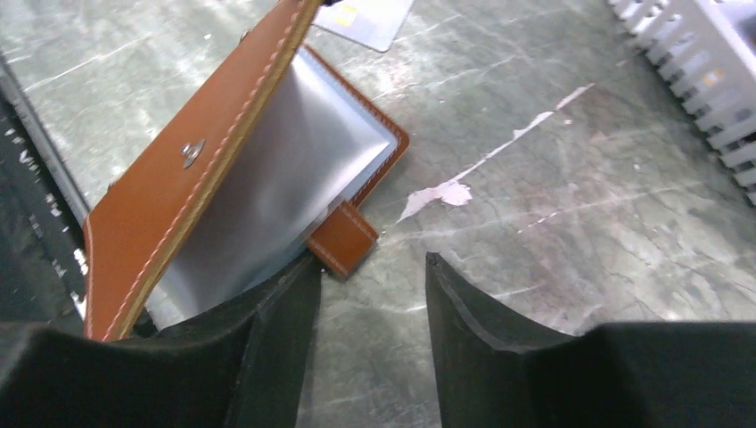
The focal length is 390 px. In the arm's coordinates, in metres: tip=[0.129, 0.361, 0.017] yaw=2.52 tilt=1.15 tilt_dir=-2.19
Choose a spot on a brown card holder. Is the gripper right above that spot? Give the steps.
Brown card holder: pixel (140, 223)
Going straight down, the gripper lands at: (370, 264)
Offset right in the picture ≈ -0.059 m
Offset up in the picture ≈ 0.001 m
Picture right, in the arm's axes = (cos(yaw), sin(yaw)) = (cos(2.52), sin(2.52)) = (-0.813, 0.582)
Picture up, in the arm's axes = (-sin(yaw), cos(yaw)) = (-0.582, -0.813)
Move = offset right × picture right + offset up × picture up = -0.059 × (-0.813, 0.582) + 0.001 × (-0.582, -0.813) = (0.047, -0.035) m
Target = tip + move = (0.129, 0.361) + (0.047, -0.035) = (0.176, 0.326) m
Distance to move = √(0.047² + (-0.035)²) = 0.059 m
Lined up (within 0.02 m)? 0.059 ≥ 0.02, so no
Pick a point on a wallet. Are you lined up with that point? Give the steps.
Wallet: pixel (242, 191)
Going straight down, the gripper lands at: (370, 264)
Offset right in the picture ≈ -0.046 m
Offset up in the picture ≈ 0.023 m
Picture right, in the arm's axes = (cos(yaw), sin(yaw)) = (cos(2.52), sin(2.52)) = (-0.813, 0.582)
Picture up, in the arm's axes = (-sin(yaw), cos(yaw)) = (-0.582, -0.813)
Move = offset right × picture right + offset up × picture up = -0.046 × (-0.813, 0.582) + 0.023 × (-0.582, -0.813) = (0.024, -0.045) m
Target = tip + move = (0.129, 0.361) + (0.024, -0.045) = (0.153, 0.316) m
Distance to move = √(0.024² + (-0.045)²) = 0.051 m
Lined up (within 0.02 m)? 0.051 ≥ 0.02, so no
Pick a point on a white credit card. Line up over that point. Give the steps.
White credit card: pixel (365, 21)
Going straight down, the gripper lands at: (370, 264)
Offset right in the picture ≈ -0.004 m
Offset up in the picture ≈ 0.118 m
Picture right, in the arm's axes = (cos(yaw), sin(yaw)) = (cos(2.52), sin(2.52)) = (-0.813, 0.582)
Picture up, in the arm's axes = (-sin(yaw), cos(yaw)) = (-0.582, -0.813)
Move = offset right × picture right + offset up × picture up = -0.004 × (-0.813, 0.582) + 0.118 × (-0.582, -0.813) = (-0.065, -0.098) m
Target = tip + move = (0.129, 0.361) + (-0.065, -0.098) = (0.064, 0.263) m
Distance to move = √((-0.065)² + (-0.098)²) = 0.118 m
Already lined up (within 0.02 m)? 0.118 ≥ 0.02, so no
